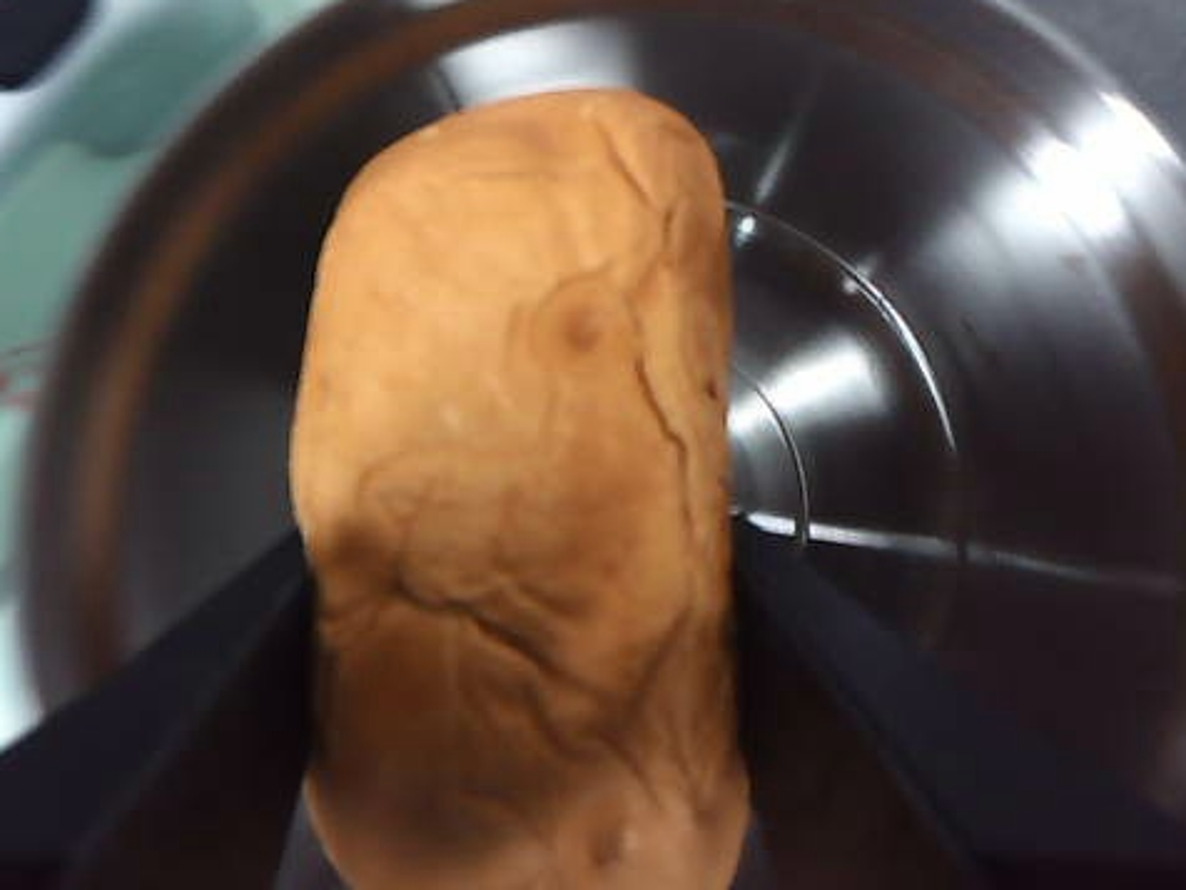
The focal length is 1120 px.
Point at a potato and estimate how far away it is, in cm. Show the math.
Position in the image: (526, 489)
Endpoints: (293, 502), (726, 487)
Apparent span = √((726 - 293)² + (502 - 487)²) = 433 px
True span ≈ 4.1 cm
Distance = focal length × true span / apparent span = 1120 × 4.1 / 433 = 10.6 cm
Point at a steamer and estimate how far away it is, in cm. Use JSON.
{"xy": [1000, 445], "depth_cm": 15.9}
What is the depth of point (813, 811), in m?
0.090
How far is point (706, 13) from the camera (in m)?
0.155
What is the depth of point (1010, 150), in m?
0.144
